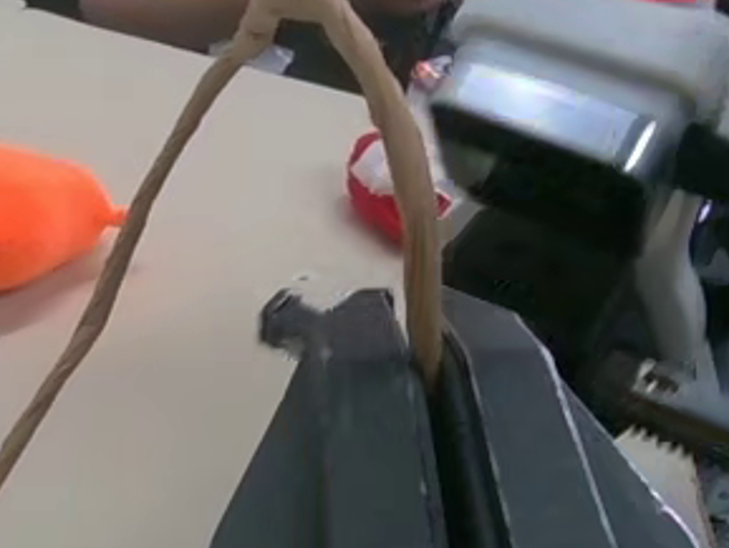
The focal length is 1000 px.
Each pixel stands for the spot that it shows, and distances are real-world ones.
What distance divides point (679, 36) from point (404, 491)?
0.120 metres

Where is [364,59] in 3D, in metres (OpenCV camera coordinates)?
(0.000, -0.021, 0.095)

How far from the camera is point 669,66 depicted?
0.526ft

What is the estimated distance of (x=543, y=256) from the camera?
20.0cm

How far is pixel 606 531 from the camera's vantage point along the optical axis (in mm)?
65

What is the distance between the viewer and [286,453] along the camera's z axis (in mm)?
70

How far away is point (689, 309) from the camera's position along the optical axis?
0.746 feet

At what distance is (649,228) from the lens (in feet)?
0.606

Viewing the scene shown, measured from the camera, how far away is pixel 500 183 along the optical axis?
7.08 inches

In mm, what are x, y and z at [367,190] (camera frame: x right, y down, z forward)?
(0, -45, 545)

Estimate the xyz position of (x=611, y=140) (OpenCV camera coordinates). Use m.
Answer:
(0.038, -0.021, 0.159)

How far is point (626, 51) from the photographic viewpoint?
161 millimetres

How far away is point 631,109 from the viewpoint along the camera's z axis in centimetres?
16.1
